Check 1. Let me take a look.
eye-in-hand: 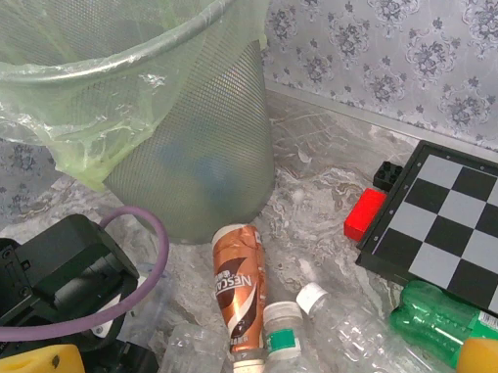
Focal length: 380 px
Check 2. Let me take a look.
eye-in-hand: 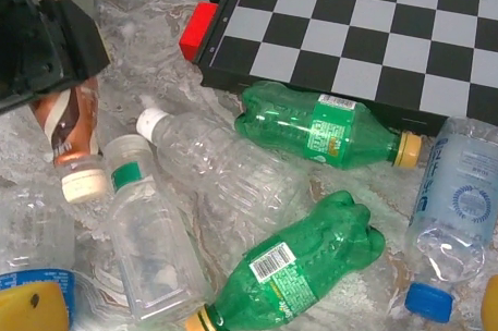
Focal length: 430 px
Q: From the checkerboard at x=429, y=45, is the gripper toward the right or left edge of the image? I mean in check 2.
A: left
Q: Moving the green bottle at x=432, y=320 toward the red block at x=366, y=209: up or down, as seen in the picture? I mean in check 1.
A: up
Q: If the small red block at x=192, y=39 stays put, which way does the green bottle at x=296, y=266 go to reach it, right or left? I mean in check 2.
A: left
